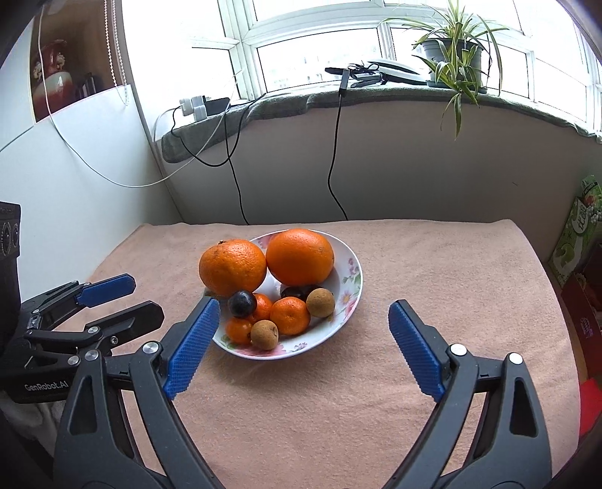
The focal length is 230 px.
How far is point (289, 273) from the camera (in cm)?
23.0
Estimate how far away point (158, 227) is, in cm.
47.6
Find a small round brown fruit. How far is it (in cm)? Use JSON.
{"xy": [320, 299], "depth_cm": 19.5}
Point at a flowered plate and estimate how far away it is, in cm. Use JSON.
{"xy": [345, 281], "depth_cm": 23.2}
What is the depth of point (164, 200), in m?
0.59
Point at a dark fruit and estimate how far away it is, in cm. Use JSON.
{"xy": [243, 302], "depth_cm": 19.0}
